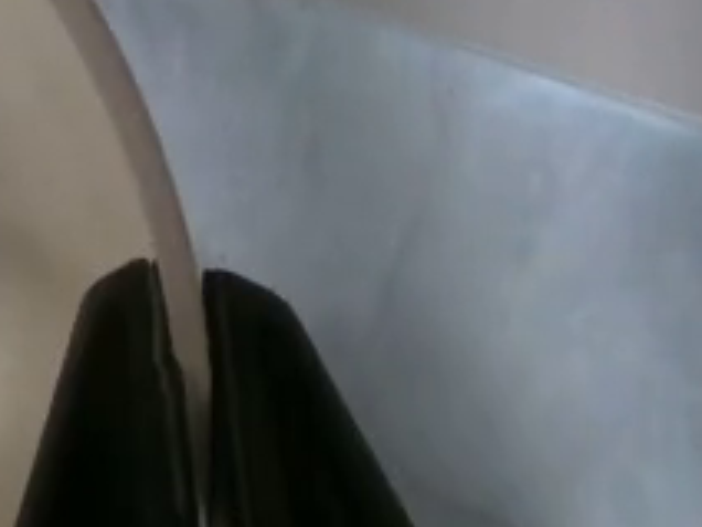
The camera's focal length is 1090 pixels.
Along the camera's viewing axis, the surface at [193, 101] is 0.72 meters out.
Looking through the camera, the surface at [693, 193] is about 0.73 meters away.
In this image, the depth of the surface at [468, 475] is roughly 0.73 meters.
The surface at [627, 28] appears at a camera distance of 0.64 meters.
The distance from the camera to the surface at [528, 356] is 0.73 meters.
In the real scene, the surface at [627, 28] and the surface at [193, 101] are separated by 0.26 meters, point to point.
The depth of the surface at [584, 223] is 0.73 meters.
